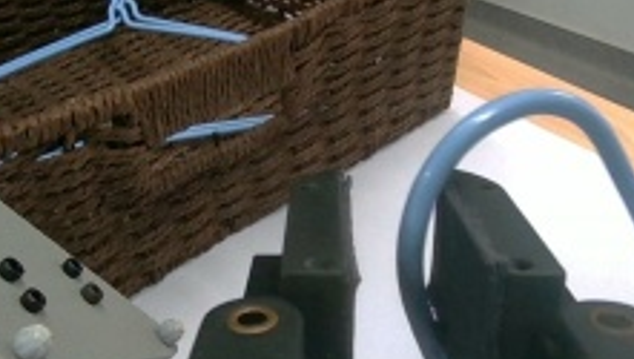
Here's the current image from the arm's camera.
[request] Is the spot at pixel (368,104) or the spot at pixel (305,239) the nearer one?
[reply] Closer: the spot at pixel (305,239)
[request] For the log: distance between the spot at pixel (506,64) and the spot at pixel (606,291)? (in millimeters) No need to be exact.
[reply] Close to 260 millimeters.
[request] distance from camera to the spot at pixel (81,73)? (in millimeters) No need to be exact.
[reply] That's 465 millimeters.
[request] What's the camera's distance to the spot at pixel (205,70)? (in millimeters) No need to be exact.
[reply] 262 millimeters or so.
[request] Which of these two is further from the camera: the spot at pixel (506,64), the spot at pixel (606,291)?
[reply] I think the spot at pixel (506,64).
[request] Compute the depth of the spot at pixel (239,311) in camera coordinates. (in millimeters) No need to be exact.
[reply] Its depth is about 72 millimeters.
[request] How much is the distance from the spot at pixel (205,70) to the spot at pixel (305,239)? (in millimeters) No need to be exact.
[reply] Estimated: 191 millimeters.
